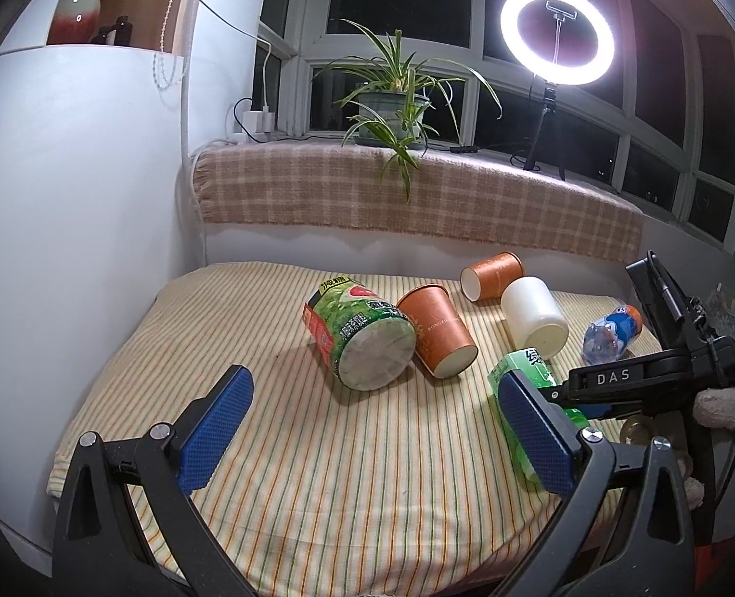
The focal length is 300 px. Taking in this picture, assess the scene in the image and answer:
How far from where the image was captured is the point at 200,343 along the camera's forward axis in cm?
30.0

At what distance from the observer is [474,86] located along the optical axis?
90.1 centimetres

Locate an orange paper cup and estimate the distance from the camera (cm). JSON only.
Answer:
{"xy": [438, 330], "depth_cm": 27.9}

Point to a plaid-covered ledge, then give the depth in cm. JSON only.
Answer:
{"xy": [419, 197], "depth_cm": 45.4}

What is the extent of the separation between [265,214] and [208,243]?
141 millimetres

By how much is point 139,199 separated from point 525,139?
1.364 metres

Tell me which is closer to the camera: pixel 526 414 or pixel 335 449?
pixel 526 414

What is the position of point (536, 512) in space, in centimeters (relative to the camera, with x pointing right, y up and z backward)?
(13.3, -17.3, -16.0)

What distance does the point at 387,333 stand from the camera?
0.813 feet

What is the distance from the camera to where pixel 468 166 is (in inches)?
16.55

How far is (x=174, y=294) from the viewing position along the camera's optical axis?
1.259 feet

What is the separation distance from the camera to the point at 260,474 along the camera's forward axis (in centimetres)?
18.8

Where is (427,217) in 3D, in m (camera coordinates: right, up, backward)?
(0.099, 0.133, -0.471)

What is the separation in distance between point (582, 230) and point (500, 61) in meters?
0.918

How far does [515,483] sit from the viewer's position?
18.8 cm

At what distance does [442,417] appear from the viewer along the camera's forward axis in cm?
25.2

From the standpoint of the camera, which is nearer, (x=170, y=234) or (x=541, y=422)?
(x=541, y=422)

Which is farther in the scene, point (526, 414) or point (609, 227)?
point (609, 227)

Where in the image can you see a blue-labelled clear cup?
(612, 330)

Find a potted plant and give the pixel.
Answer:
(395, 111)

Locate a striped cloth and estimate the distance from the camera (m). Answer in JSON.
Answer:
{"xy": [323, 463], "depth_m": 0.206}

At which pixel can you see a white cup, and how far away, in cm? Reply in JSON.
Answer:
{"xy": [536, 319], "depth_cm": 29.0}

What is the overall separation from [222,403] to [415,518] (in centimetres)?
17.1
